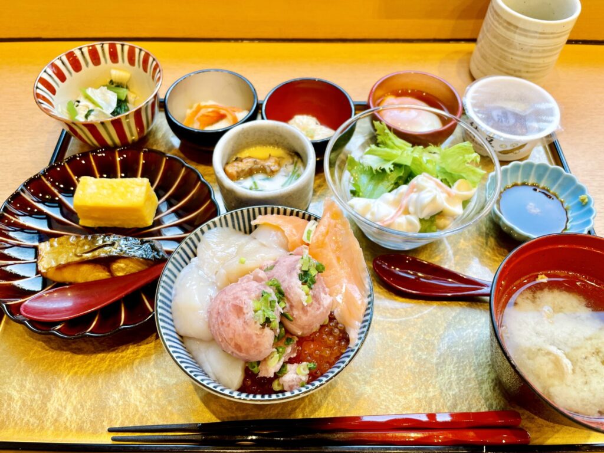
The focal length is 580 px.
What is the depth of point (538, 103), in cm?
46.2
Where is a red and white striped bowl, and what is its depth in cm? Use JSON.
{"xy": [95, 75], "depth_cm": 46.3}
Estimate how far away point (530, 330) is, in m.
0.331
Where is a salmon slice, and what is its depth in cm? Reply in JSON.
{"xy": [341, 267], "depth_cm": 34.6}
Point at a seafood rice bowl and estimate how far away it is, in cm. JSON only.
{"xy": [266, 302], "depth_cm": 30.4}
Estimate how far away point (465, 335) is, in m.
0.365
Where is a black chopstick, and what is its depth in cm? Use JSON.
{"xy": [350, 436], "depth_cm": 32.1}
